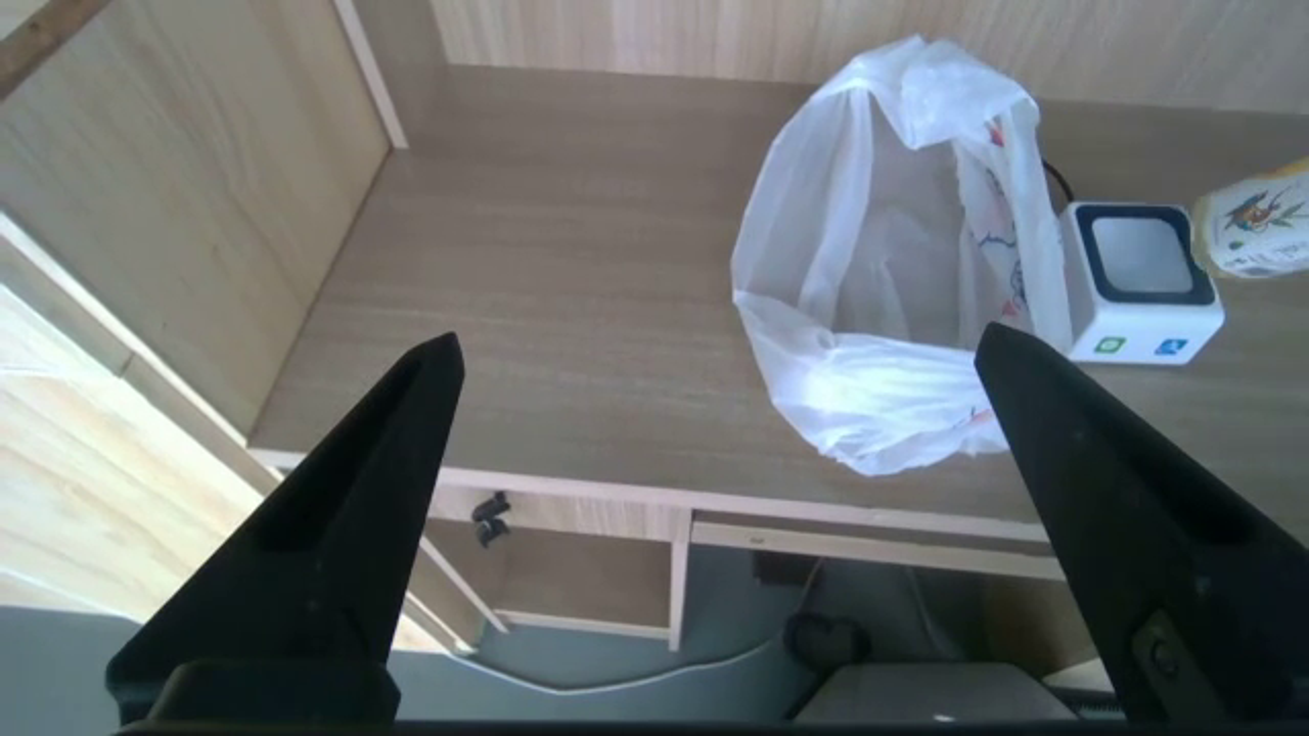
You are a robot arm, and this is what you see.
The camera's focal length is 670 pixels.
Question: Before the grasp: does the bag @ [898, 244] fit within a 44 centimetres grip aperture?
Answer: Yep.

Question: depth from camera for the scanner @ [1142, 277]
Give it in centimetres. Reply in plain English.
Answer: The depth of the scanner @ [1142, 277] is 48.9 centimetres.

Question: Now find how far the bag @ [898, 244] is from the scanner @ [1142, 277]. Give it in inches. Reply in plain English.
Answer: The Euclidean distance from the scanner @ [1142, 277] to the bag @ [898, 244] measures 6.8 inches.

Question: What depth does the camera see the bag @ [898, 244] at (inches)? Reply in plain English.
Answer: In this image, the depth of the bag @ [898, 244] is roughly 22.0 inches.

